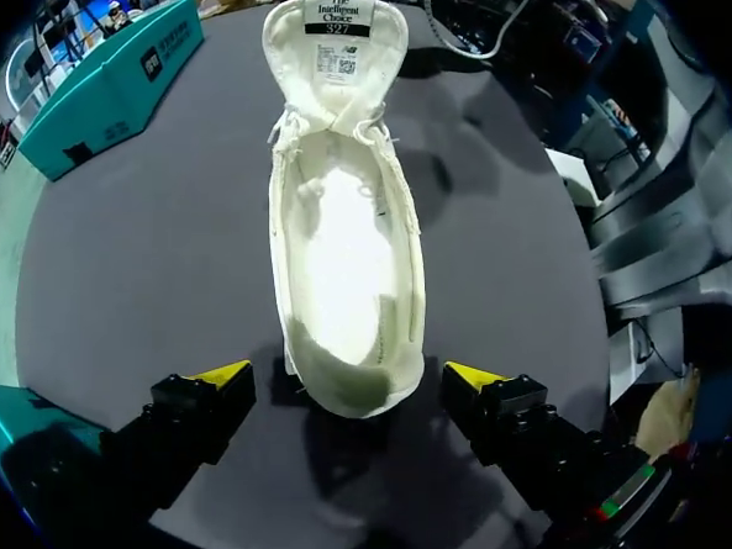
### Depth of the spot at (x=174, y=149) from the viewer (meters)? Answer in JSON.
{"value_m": 0.228}

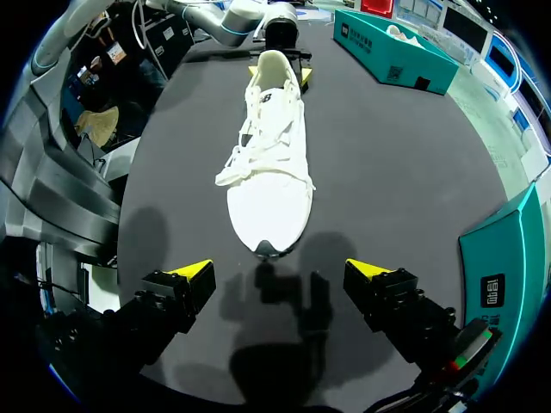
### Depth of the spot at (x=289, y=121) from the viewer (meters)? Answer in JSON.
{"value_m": 0.228}

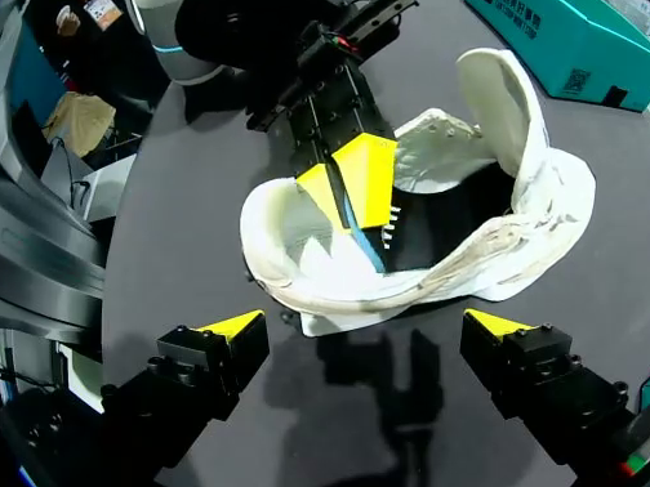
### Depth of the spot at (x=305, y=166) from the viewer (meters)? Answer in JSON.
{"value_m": 0.132}

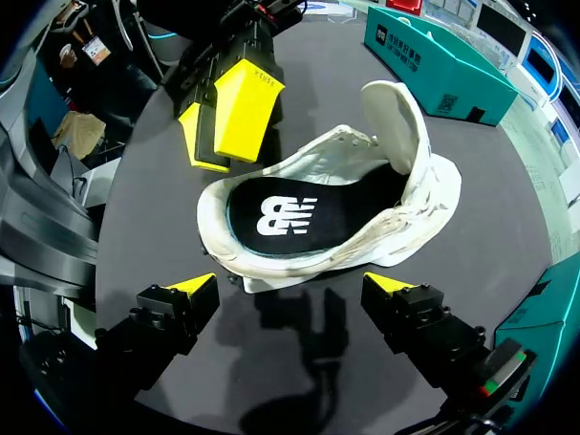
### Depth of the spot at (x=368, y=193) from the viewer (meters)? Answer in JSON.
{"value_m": 0.178}

